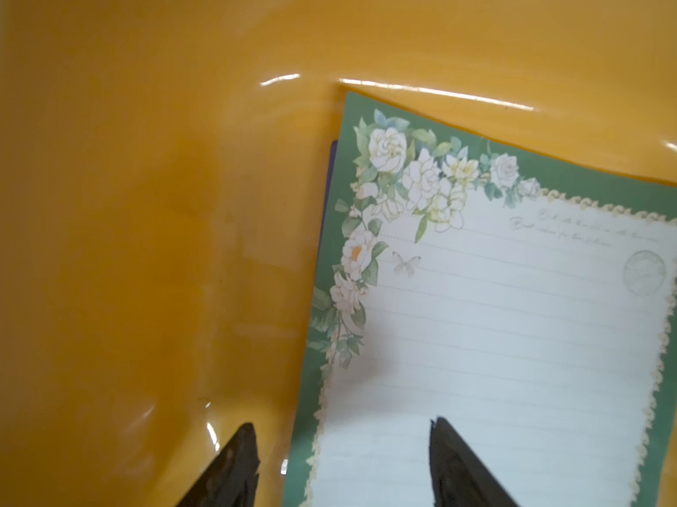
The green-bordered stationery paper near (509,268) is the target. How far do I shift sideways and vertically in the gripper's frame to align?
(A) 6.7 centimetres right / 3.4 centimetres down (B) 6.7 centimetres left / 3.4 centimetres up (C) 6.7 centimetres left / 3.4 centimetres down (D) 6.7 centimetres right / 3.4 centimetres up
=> D
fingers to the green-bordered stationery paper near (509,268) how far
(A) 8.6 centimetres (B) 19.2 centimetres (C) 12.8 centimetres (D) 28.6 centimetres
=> A
